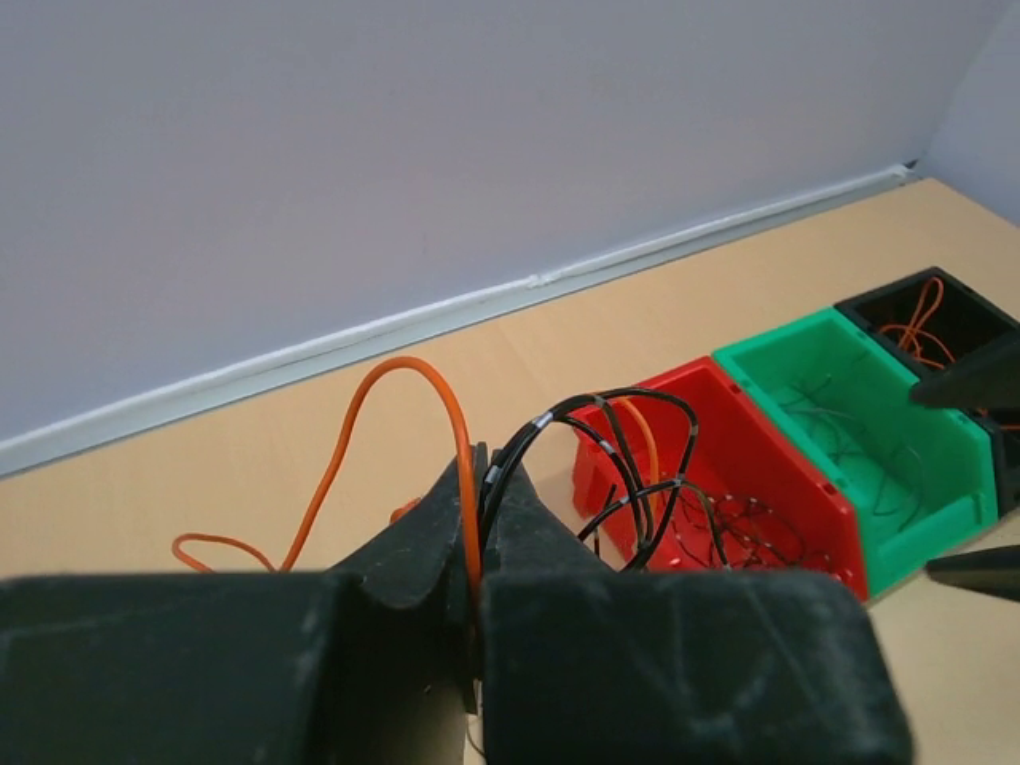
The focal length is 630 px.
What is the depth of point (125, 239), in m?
0.42
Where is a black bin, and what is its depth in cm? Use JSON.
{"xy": [965, 319], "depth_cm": 49.7}
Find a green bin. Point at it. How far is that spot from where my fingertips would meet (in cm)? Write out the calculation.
Where the fingertips would meet: pixel (489, 459), depth ≈ 14.9 cm
Green bin: pixel (912, 466), depth ≈ 44.0 cm
Forward = object depth - fingertip depth = 44.0 - 14.9 = 29.1 cm
Right of the fingertips ≈ 28.9 cm
Down from the fingertips ≈ 3.7 cm
Distance = √(forward² + right² + down²) = √(29.1² + 28.9² + 3.7²) = 41.2 cm
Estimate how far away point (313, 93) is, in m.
0.41
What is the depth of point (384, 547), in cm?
8.7
